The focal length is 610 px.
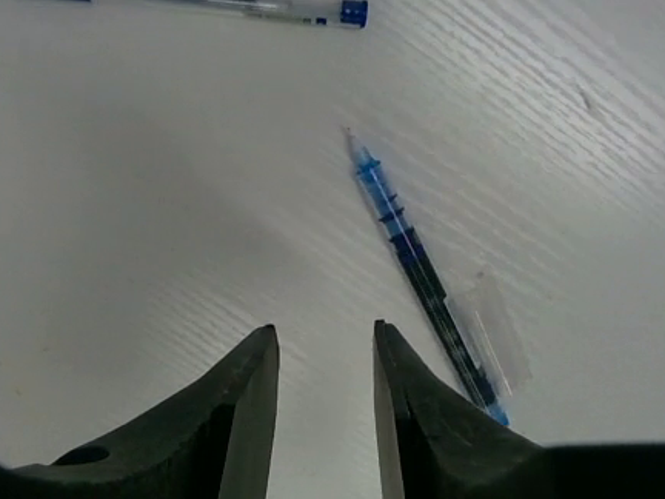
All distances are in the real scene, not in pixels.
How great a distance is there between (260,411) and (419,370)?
3.2cm

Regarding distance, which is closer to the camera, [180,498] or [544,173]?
[180,498]

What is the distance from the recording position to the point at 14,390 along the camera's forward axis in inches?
8.92

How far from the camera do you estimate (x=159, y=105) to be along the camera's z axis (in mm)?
197

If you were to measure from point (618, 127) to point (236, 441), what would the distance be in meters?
0.17

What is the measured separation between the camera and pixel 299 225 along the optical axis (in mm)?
207

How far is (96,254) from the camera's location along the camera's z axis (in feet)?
0.69

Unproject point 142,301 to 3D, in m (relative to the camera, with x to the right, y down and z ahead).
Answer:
(-0.067, 0.018, 0.216)

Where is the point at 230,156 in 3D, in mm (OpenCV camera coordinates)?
(-33, -30, 201)

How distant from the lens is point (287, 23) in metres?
0.19

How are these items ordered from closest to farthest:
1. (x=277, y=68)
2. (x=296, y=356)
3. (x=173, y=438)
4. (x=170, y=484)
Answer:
1. (x=170, y=484)
2. (x=173, y=438)
3. (x=277, y=68)
4. (x=296, y=356)

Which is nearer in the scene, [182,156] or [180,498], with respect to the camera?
[180,498]

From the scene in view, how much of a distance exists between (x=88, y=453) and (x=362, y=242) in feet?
0.47

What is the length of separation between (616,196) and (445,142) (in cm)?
6.2

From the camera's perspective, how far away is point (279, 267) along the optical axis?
212 millimetres

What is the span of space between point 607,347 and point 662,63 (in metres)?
0.10

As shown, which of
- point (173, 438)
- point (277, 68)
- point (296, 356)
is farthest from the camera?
point (296, 356)

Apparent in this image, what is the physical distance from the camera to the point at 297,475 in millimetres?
236

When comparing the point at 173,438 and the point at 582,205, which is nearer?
the point at 173,438

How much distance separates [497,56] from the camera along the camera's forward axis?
191 millimetres

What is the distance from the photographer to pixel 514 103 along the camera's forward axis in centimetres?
19.5

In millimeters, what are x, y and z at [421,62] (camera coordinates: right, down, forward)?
(28, -59, 192)

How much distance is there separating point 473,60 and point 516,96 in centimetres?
1.8
